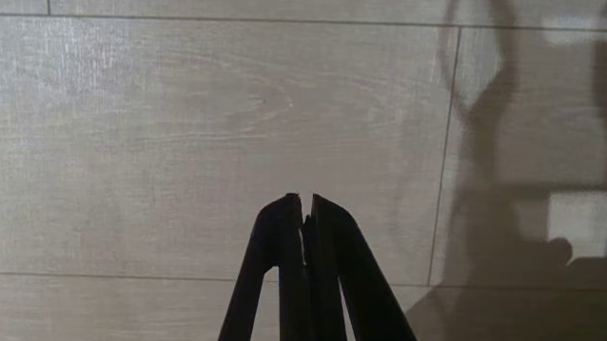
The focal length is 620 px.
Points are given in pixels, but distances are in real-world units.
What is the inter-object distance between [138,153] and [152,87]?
1.94 inches

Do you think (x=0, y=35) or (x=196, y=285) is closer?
(x=0, y=35)

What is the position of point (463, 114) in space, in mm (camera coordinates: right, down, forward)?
(115, -40, 466)

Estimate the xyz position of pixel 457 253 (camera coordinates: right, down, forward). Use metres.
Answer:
(0.119, 0.065, 0.489)

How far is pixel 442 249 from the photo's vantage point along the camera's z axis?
19.19 inches

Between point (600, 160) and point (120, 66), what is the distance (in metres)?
0.358

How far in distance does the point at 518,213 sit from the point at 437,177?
7.0cm

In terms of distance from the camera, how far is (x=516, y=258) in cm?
49.4

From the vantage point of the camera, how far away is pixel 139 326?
48.4 centimetres

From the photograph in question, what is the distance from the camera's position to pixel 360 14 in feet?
1.463

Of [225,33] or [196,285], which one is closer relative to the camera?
[225,33]

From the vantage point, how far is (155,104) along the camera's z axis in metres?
0.449

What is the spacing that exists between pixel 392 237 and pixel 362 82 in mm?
121

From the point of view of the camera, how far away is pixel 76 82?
1.449ft

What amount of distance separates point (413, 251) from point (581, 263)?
13.3 centimetres

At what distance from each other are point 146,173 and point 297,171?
0.369ft

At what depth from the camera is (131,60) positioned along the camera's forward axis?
17.37 inches

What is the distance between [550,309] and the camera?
0.505 meters

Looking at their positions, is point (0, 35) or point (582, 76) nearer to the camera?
point (0, 35)

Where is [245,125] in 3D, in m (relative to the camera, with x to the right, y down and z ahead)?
(-0.043, -0.032, 0.456)

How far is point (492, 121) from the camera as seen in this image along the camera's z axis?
0.469 meters
